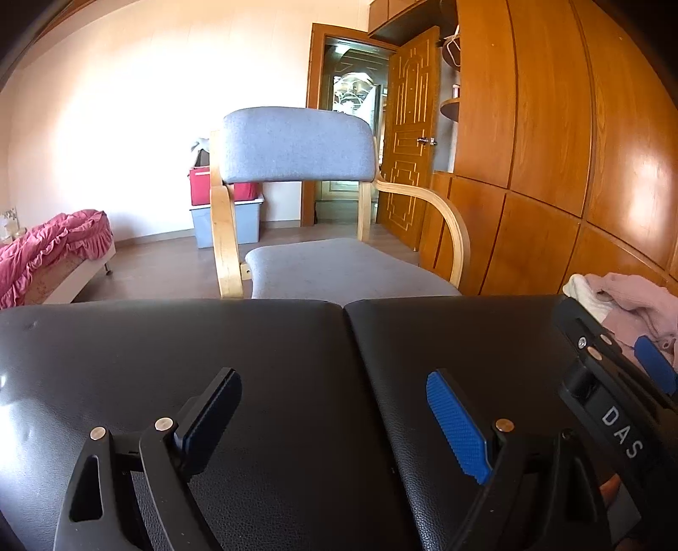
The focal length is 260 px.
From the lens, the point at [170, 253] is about 146 cm away.
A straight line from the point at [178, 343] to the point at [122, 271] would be 155 cm long.
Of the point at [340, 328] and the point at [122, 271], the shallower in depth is the point at [340, 328].
